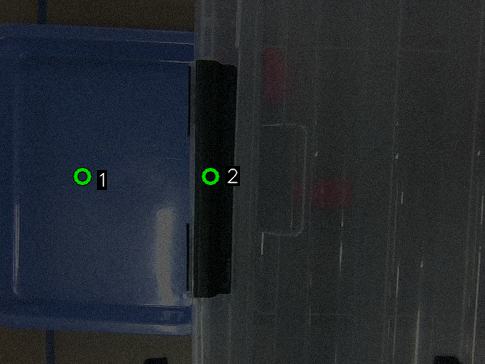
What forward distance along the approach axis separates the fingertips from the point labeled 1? approximately 33.9 centimetres
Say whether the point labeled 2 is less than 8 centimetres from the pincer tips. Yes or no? no
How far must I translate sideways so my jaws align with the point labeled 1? left by 22.6 centimetres
